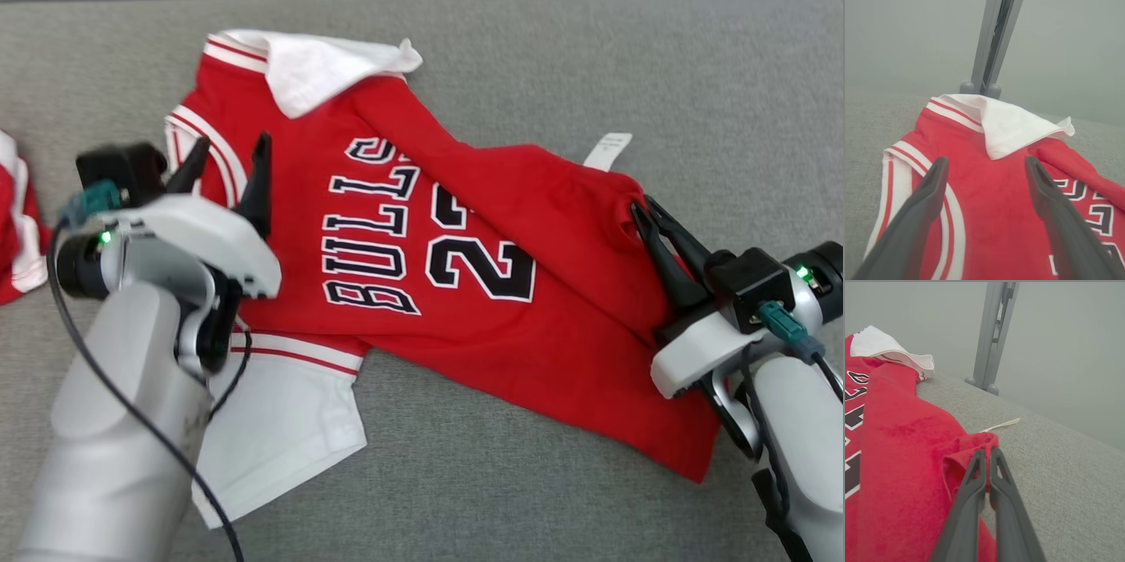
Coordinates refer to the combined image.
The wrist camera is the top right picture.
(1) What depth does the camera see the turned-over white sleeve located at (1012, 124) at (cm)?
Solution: 18.0 centimetres.
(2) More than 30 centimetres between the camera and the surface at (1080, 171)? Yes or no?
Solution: No.
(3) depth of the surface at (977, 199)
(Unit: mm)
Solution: 145 millimetres.
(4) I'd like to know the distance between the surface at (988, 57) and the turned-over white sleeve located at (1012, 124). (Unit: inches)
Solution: 14.1 inches.
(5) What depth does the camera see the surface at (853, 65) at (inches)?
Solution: 17.8 inches.
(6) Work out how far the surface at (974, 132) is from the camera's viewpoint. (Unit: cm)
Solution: 18.9 centimetres.
